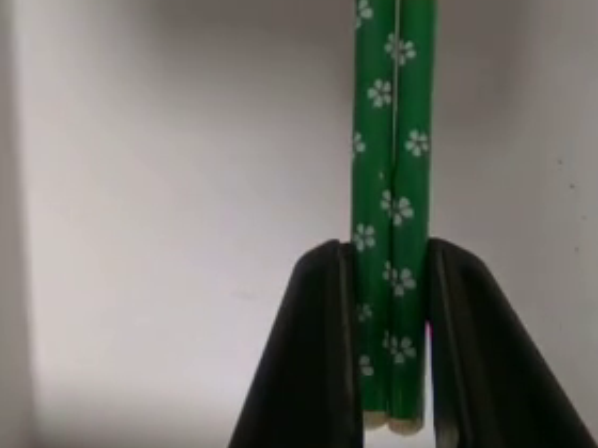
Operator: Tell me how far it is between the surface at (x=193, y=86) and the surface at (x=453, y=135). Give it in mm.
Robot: 66mm
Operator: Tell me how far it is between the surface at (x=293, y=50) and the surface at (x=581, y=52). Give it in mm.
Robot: 68mm
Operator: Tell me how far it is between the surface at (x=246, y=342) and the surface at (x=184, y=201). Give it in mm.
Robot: 44mm
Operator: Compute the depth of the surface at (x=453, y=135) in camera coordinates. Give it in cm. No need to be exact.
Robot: 17cm
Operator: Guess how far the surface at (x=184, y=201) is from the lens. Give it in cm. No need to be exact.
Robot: 19cm
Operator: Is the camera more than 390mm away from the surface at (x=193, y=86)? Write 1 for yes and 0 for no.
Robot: 0
